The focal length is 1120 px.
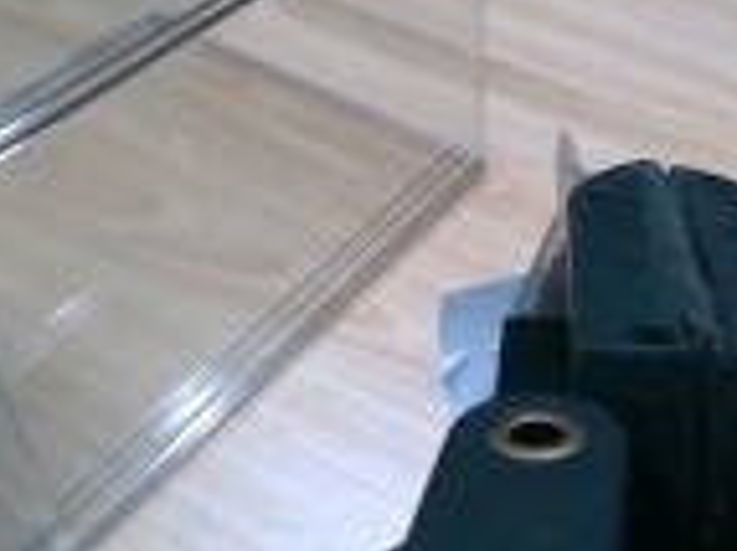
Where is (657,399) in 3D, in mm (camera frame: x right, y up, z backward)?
(21, -9, -81)

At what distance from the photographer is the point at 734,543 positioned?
81mm

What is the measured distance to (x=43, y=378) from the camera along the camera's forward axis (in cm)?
24.2

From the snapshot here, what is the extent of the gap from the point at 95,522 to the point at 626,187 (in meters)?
0.19

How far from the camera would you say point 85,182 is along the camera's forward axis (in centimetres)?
22.6

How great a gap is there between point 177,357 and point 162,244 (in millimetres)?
34

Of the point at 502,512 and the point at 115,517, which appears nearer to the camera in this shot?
the point at 502,512

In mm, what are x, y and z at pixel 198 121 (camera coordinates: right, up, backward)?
(-34, 33, -243)

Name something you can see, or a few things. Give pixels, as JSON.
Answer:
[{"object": "small clear packet", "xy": [497, 321]}]

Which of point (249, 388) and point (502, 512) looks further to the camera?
point (249, 388)

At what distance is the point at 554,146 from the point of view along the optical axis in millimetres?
366

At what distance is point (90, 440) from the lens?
0.26 meters

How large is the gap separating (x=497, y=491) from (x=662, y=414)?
18 millimetres

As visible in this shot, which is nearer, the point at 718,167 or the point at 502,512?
the point at 502,512

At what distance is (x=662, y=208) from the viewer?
114mm

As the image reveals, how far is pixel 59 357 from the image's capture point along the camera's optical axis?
0.24 m

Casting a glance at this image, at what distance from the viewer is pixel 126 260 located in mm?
244

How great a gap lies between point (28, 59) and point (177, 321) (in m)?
0.17
